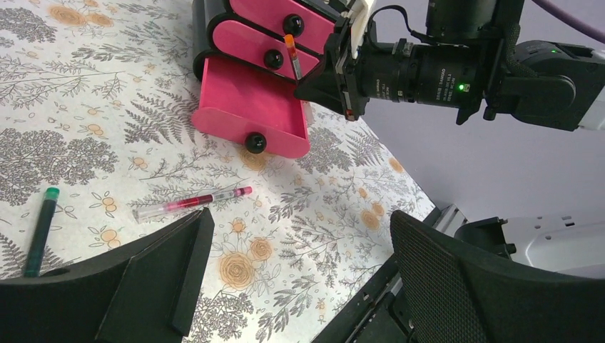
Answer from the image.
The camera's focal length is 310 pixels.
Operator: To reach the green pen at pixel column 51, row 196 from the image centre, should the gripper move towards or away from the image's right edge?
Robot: Away from.
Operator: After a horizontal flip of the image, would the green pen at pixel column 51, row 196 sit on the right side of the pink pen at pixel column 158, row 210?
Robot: Yes.
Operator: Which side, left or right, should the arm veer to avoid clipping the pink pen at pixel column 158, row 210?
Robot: Right.
